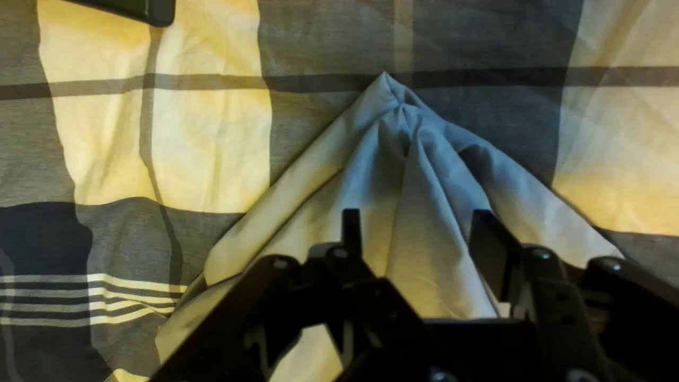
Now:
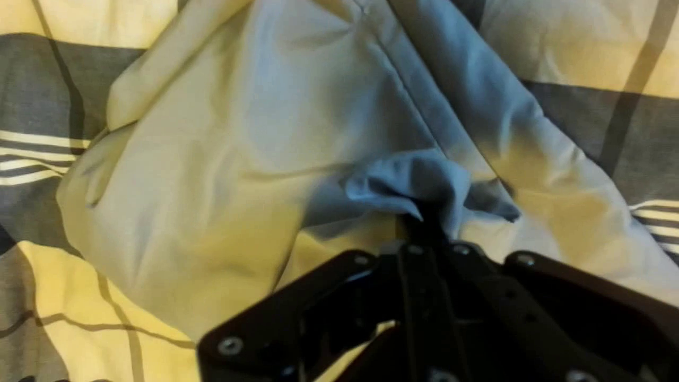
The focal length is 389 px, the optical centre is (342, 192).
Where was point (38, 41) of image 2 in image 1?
[149, 204]
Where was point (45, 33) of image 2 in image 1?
[157, 199]
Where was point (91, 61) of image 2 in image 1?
[193, 222]
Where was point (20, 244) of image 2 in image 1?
[115, 372]
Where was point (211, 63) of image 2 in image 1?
[302, 233]
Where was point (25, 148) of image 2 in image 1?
[130, 293]
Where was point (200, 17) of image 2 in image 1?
[291, 190]
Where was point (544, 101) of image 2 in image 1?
[628, 250]
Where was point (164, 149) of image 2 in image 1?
hidden
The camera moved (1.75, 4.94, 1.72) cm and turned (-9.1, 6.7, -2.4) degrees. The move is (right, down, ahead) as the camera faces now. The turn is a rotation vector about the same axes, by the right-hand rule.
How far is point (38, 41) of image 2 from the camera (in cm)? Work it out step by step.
Same point in image 1: (149, 204)
Lens distortion: small
With the camera's turn undone = (149, 204) rotated by (9.1, -6.7, 2.4) degrees = (87, 131)
Shift in y = 131 - 41 = 90 px
Pixels from centre = 131 - 192 = -61 px
Depth = (focal length × move down - pixels from centre × move ahead) / shift = (389 × 4.94 - (-61) × 1.72) / 90 = (1921.66 - (-104.92)) / 90 = 2026.58 / 90 = 22.5 cm
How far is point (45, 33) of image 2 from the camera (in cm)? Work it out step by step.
Same point in image 1: (157, 199)
Lens distortion: small
With the camera's turn undone = (157, 199) rotated by (9.1, -6.7, 2.4) degrees = (96, 126)
Shift in y = 126 - 33 = 93 px
Pixels from centre = 126 - 192 = -66 px
Depth = (focal length × move down - pixels from centre × move ahead) / shift = (389 × 4.94 - (-66) × 1.72) / 93 = (1921.66 - (-113.52)) / 93 = 2035.18 / 93 = 21.9 cm
